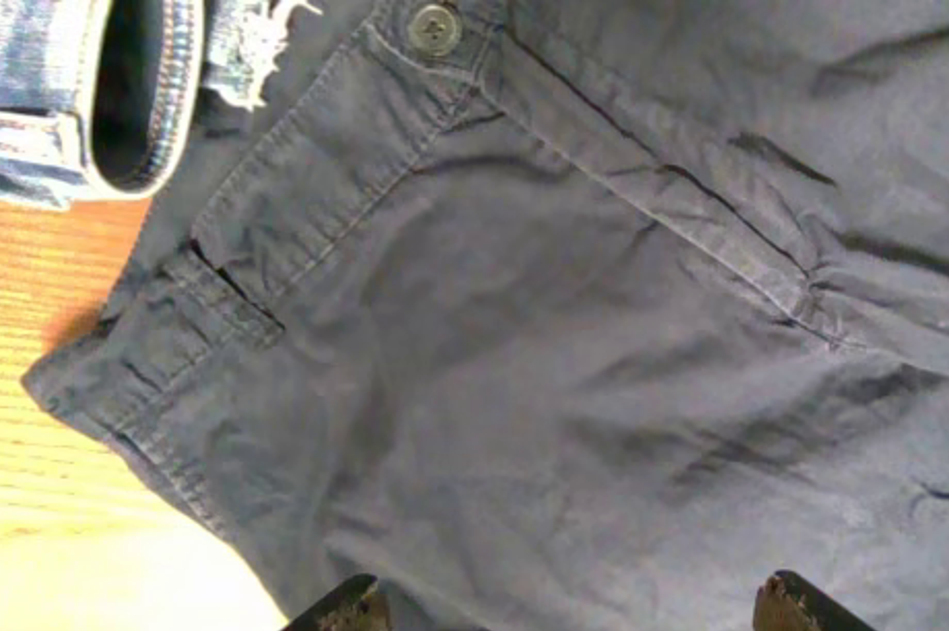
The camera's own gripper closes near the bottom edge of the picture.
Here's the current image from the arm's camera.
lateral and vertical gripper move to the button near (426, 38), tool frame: 0.050 m left, 0.074 m up
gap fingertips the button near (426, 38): 0.201 m
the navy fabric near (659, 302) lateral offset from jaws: 0.032 m right
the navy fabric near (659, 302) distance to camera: 0.253 m
